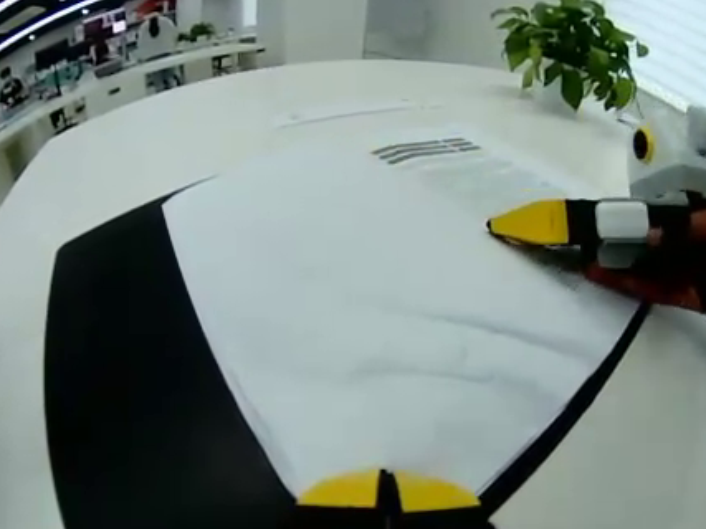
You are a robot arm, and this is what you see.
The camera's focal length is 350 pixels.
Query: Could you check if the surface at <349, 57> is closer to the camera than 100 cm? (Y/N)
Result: N.
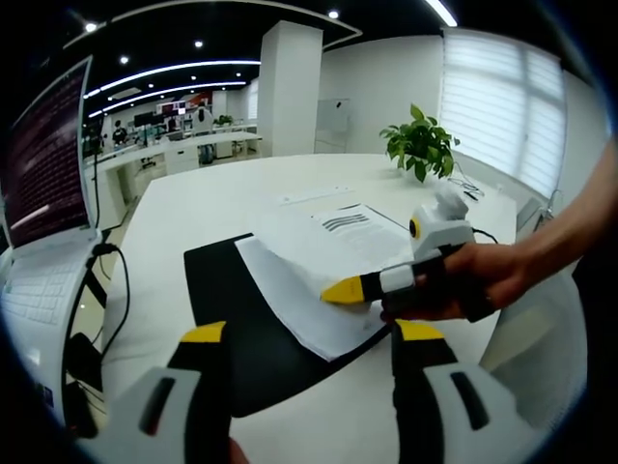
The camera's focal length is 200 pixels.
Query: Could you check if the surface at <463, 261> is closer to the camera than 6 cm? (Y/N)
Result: N.
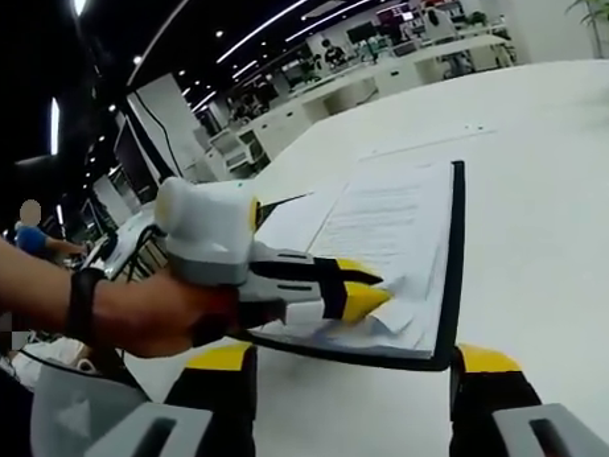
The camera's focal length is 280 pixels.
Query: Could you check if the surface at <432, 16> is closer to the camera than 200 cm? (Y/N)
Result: N.
